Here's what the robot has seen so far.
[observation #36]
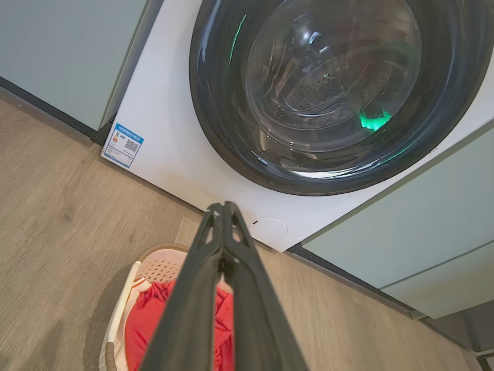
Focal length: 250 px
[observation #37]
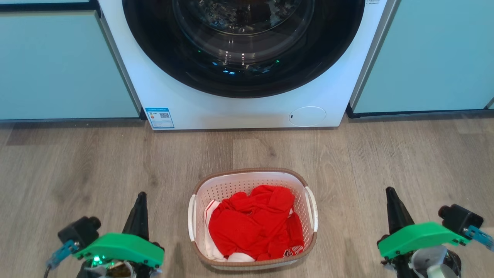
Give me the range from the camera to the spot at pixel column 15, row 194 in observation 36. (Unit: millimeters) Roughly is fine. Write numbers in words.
four hundred fifty-six millimetres

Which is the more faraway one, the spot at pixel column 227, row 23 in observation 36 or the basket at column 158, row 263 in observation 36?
the basket at column 158, row 263 in observation 36

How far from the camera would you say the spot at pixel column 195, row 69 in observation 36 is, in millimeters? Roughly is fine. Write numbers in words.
four hundred twenty-one millimetres

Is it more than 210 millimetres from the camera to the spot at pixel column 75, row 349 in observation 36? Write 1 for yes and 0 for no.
1

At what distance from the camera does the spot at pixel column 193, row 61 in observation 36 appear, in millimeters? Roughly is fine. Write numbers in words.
four hundred fourteen millimetres

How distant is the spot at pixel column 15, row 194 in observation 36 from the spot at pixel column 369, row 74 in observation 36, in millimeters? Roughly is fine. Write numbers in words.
seven hundred fourteen millimetres

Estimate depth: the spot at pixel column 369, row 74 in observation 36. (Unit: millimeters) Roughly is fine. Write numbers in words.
four hundred fifty-eight millimetres

